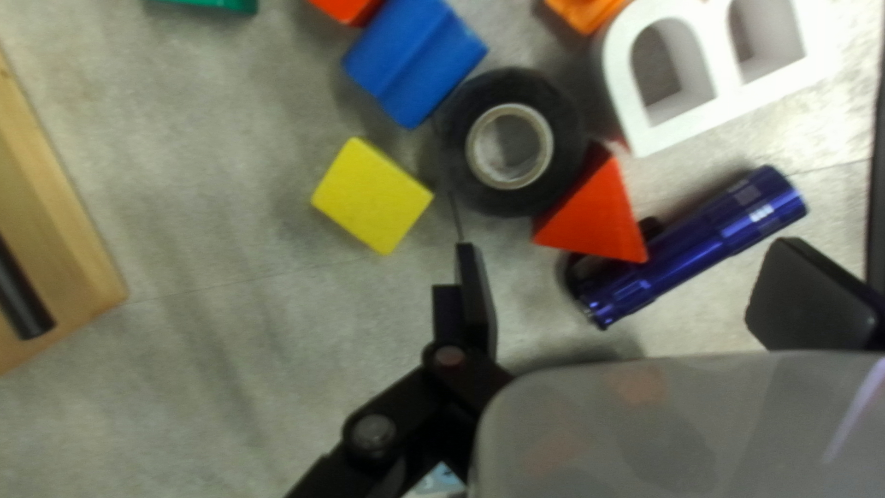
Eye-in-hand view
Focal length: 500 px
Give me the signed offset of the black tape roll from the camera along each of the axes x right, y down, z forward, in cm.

(3.0, -2.4, 19.0)

